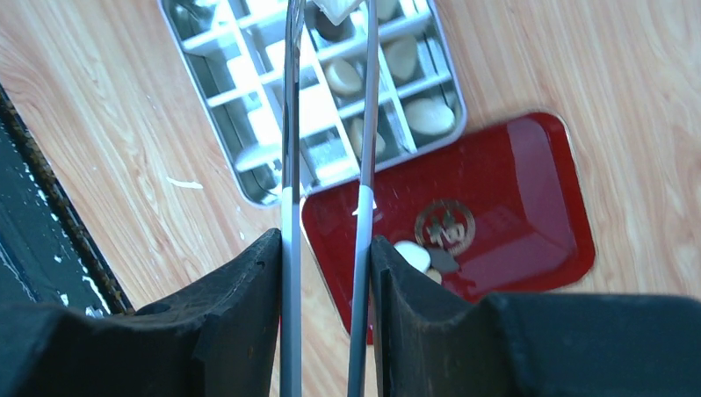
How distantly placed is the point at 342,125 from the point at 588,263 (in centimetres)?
26.2

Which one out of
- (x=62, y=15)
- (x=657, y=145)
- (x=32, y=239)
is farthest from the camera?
(x=32, y=239)

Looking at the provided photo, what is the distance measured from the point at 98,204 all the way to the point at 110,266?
63mm

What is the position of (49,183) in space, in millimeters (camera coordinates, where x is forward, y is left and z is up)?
(351, 289, 15)

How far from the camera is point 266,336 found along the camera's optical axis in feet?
0.36

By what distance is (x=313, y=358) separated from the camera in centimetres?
38.5

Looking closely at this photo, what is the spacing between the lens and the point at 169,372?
5.4 cm

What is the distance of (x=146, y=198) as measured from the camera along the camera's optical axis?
350 mm

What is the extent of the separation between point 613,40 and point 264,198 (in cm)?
31.9

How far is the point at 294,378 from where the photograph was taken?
119 millimetres

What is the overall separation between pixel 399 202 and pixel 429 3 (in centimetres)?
16.3

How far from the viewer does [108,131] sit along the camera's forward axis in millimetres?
336

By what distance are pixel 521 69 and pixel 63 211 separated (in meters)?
0.44

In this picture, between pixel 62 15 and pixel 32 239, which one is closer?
pixel 62 15

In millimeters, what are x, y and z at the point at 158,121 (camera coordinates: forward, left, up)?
(334, 174, 69)

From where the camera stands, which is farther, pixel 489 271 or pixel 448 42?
pixel 489 271

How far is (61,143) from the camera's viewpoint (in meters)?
0.34

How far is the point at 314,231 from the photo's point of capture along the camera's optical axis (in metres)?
0.35

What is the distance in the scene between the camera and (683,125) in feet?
1.09

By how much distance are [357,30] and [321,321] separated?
26.9 cm

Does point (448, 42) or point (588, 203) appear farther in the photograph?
point (588, 203)

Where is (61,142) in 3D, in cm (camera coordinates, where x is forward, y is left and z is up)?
(33.9, 26.7, 5.2)

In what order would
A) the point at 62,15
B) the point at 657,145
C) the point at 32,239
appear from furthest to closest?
the point at 32,239
the point at 657,145
the point at 62,15
